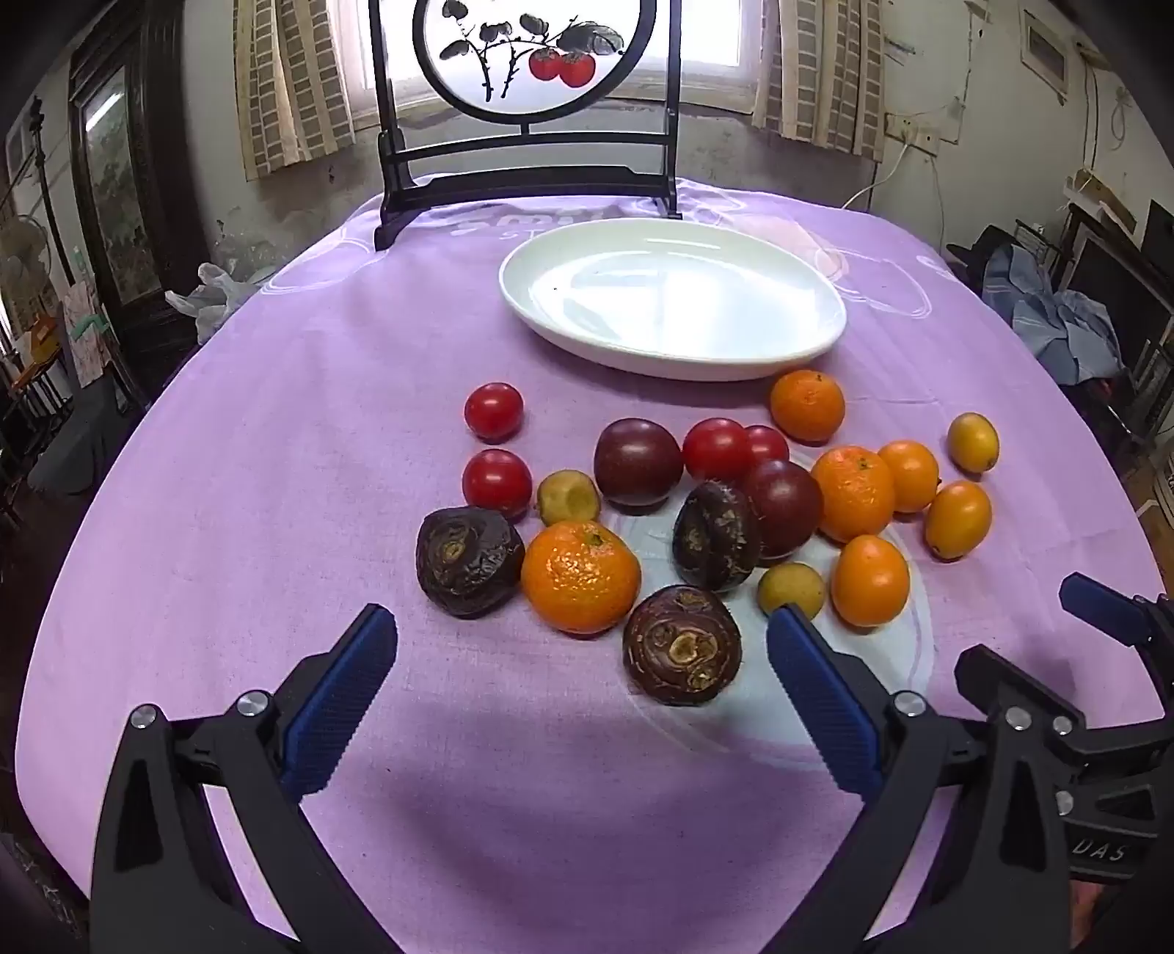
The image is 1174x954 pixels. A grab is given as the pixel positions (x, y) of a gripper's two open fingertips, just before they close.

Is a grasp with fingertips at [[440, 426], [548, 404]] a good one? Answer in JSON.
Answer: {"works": true}

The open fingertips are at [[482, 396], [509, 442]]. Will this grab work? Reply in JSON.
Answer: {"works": true}

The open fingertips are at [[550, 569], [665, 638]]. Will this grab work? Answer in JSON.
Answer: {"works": false, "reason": "too_narrow"}

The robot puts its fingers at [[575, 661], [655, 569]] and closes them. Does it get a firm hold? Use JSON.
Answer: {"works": true}

